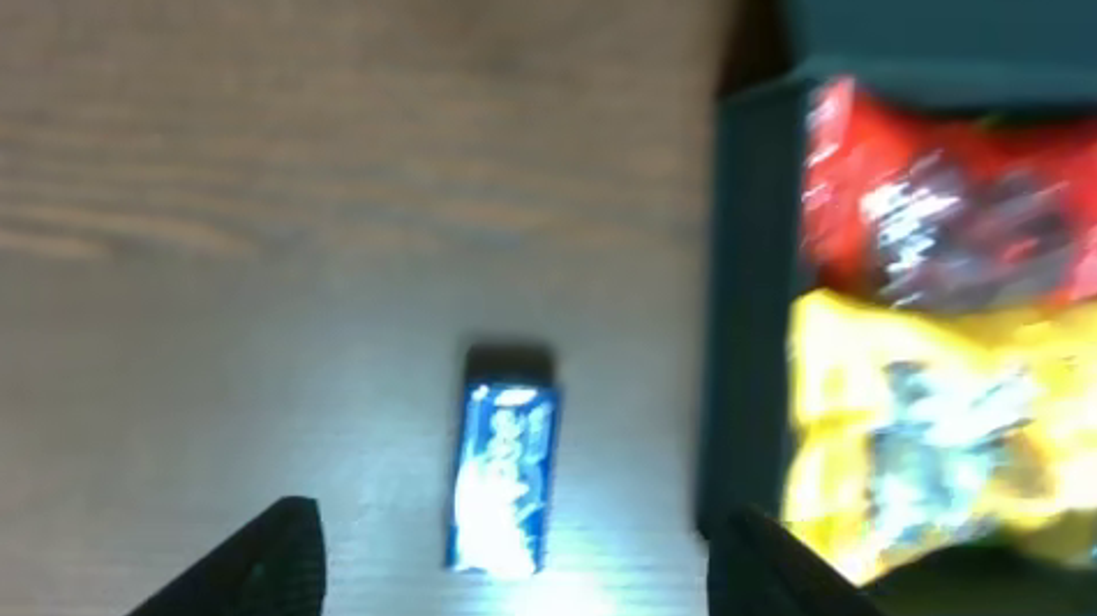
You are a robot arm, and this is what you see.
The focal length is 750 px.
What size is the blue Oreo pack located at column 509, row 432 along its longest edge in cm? 7.8 cm.
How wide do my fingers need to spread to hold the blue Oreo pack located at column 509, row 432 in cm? 3.7 cm.
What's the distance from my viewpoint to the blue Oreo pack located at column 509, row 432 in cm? 28.6 cm.
